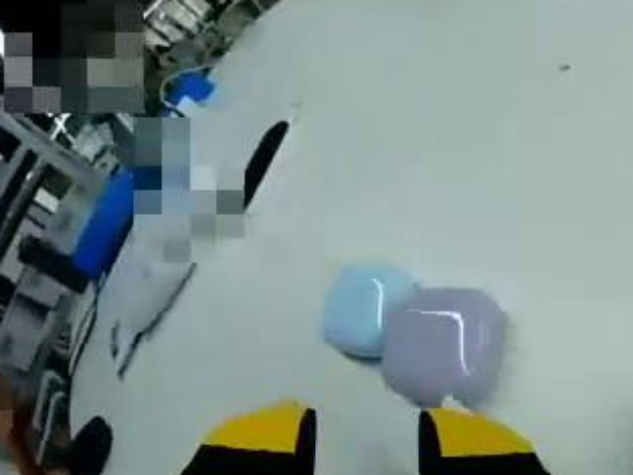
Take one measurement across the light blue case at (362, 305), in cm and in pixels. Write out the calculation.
Actual size: about 4.8 cm
Edge pixels: (340, 352), (383, 265)
Size in pixels = sqrt((383 - 340)^2 + (352 - 265)^2) = 97 px
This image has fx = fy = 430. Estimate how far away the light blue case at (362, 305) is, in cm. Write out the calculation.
Depth = focal length * actual size / size in pixels = 430 * 4.8 / 97 = 21.3 cm
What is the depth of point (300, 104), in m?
0.48
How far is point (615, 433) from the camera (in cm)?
11.1
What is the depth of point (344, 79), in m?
0.43
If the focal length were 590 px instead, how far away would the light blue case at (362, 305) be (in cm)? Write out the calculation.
Depth = focal length * actual size / size in pixels = 590 * 4.8 / 97 = 29.2 cm
